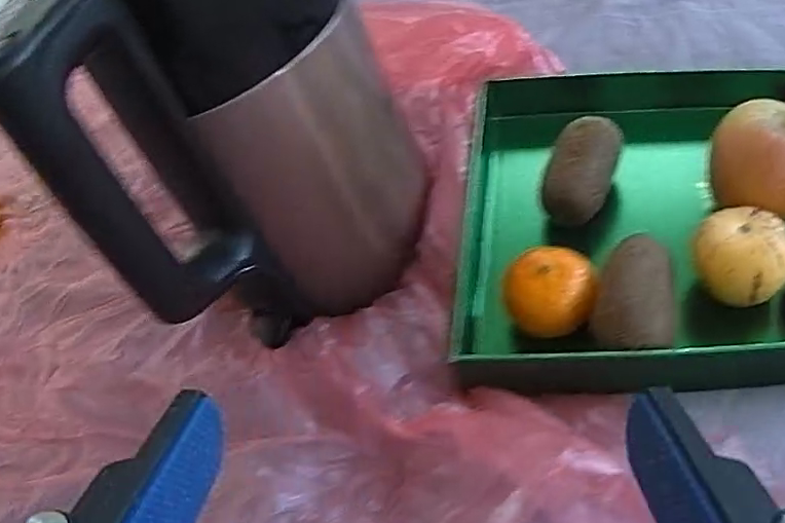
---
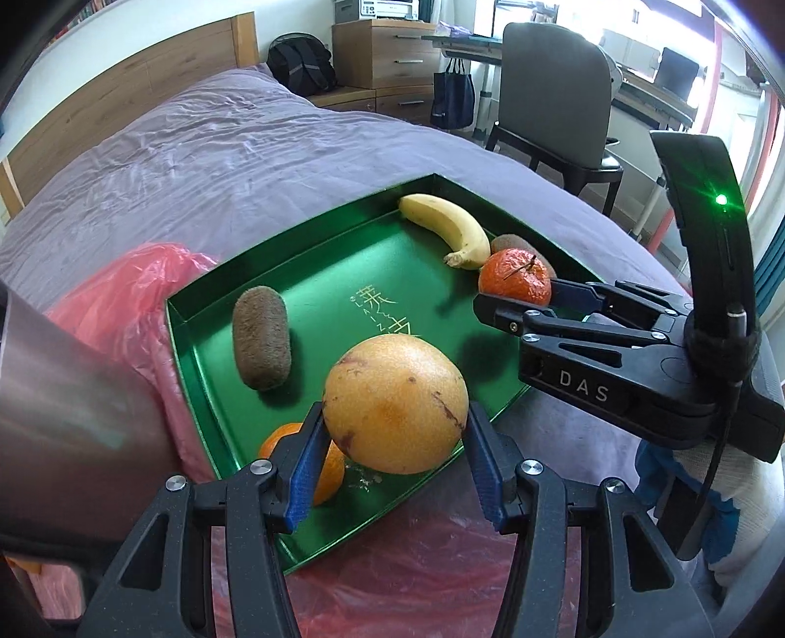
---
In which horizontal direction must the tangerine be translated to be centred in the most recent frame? left
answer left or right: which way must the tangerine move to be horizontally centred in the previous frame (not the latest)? left
